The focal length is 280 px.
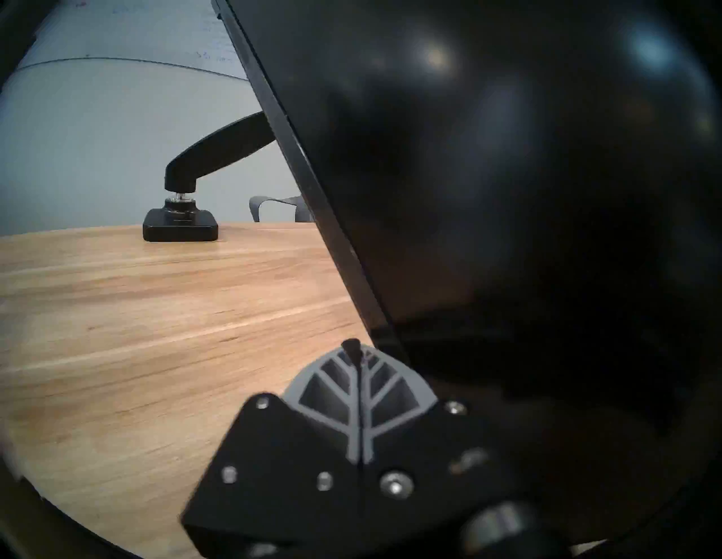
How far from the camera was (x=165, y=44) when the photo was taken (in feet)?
3.521

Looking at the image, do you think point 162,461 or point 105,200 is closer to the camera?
point 162,461

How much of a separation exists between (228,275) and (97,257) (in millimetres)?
156

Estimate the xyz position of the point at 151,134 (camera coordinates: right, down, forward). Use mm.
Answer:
(-1038, -707, 1212)

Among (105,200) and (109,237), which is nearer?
(109,237)

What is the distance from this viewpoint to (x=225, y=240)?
1.289 feet

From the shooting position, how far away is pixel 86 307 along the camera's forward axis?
0.188 m

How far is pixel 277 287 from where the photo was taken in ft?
0.956

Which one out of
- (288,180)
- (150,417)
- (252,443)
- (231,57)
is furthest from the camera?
(288,180)

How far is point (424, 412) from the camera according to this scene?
0.071 m

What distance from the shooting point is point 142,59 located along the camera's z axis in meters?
1.023

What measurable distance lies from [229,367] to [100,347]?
9.3 centimetres

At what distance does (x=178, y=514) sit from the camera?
0.088 metres

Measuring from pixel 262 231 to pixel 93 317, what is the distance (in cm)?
30.8

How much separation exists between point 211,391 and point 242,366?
27mm

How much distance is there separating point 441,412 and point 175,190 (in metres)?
0.450

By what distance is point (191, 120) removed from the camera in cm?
132.3

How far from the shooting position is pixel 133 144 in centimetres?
116.6

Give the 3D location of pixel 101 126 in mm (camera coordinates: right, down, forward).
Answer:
(-1207, -698, 1019)

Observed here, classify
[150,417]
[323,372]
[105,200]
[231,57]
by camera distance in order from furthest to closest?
1. [231,57]
2. [105,200]
3. [150,417]
4. [323,372]

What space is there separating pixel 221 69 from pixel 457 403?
1.880 metres

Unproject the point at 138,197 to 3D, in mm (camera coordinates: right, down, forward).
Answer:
(-1137, -396, 1275)

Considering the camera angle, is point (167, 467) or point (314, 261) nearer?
point (167, 467)
